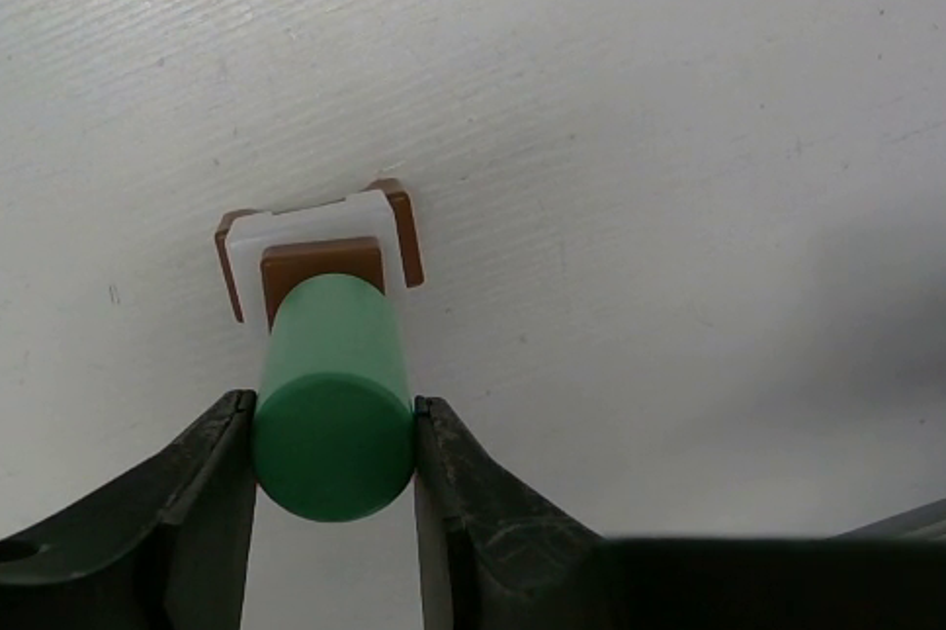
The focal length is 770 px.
Can you tell me the distance from the gripper's fingers to the smaller brown block @ (290, 265)? A rough figure will do. 5 centimeters
How far away is the smooth green cylindrical block @ (333, 421) from the hand's fingertips? A rough figure will do. 2 centimeters
